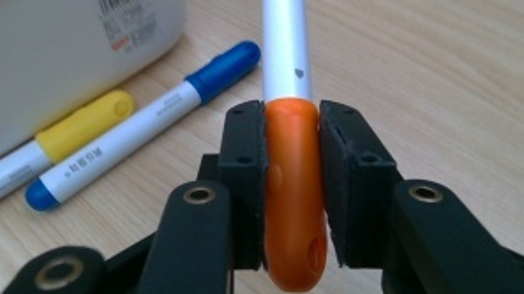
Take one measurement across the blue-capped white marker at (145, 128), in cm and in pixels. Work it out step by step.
True size ≈ 1.4 cm
Edge pixels: (136, 115), (152, 138)
Apparent size = √((152 - 136)² + (138 - 115)²) = 28 px
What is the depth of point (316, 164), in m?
0.094
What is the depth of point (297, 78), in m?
0.114
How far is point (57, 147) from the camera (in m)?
0.176
